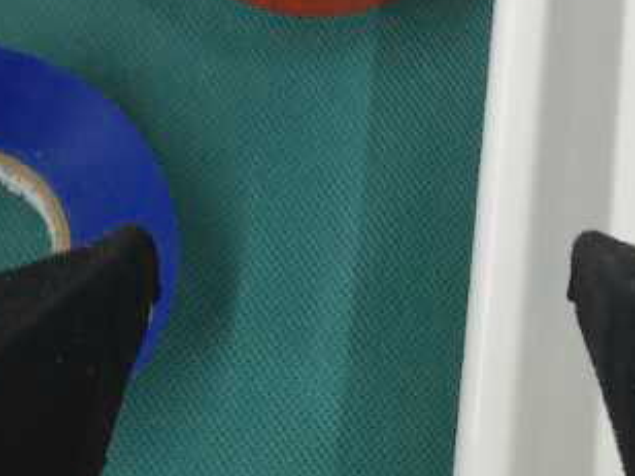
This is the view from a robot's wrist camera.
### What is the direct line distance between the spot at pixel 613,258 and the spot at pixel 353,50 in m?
0.146 m

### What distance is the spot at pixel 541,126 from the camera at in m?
0.240 m

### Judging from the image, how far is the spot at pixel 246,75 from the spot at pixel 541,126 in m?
0.066 m

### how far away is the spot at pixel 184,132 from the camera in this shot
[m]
0.269 m

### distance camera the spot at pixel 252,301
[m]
0.267 m

